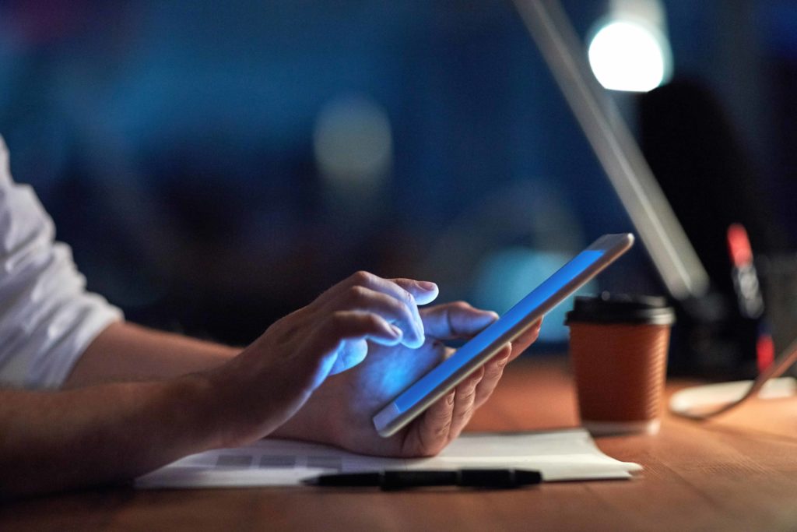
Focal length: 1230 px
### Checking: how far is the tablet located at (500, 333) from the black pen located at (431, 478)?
about 9.2 cm

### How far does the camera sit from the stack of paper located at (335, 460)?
about 78.4 cm

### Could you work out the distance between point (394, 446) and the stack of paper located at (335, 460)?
about 4.0 cm

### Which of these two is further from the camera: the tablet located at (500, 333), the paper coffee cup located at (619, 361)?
the paper coffee cup

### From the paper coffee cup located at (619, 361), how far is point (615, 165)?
about 34.8 cm

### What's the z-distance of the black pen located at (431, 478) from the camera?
about 71.0 cm

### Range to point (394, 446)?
about 79.2 cm

